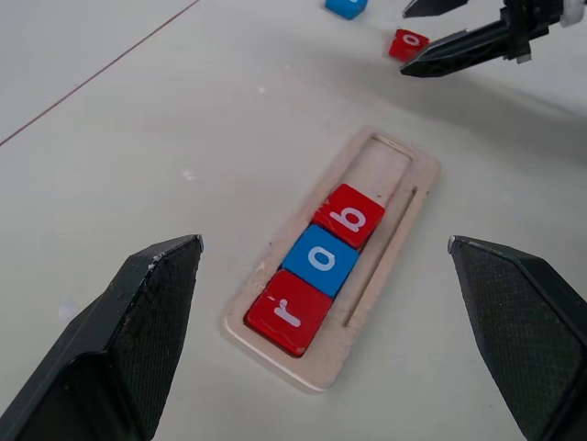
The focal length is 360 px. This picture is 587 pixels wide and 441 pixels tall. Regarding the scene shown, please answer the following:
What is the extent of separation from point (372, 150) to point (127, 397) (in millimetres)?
211

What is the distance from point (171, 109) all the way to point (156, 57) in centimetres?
5.3

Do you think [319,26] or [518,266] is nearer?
[518,266]

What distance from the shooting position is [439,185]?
23.7 cm

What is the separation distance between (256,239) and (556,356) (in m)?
0.152

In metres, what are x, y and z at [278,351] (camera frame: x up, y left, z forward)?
(-0.059, 0.007, 0.166)

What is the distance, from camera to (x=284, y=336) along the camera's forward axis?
6.50 inches

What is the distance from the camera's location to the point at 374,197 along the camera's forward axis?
0.727 feet

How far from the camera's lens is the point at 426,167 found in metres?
0.239

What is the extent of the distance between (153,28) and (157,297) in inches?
10.46

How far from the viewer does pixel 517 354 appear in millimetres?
73

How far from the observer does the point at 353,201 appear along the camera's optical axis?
207 millimetres

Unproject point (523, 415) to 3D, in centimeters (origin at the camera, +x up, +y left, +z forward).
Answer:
(-3.8, -4.5, 7.1)

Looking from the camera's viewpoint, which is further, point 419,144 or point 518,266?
point 419,144

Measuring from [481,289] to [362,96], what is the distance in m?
0.213

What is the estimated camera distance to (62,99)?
22.3 centimetres

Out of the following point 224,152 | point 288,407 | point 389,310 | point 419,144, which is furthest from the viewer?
point 419,144

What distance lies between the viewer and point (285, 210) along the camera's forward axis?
0.692 feet

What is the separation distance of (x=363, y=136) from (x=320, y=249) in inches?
3.79

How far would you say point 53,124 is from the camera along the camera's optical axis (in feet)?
0.698

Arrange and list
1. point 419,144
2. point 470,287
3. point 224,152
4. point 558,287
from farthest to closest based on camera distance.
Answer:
point 419,144 > point 224,152 > point 470,287 > point 558,287

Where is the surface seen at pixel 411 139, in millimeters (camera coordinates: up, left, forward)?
(59, -82, 254)

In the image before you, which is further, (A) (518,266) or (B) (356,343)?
(B) (356,343)
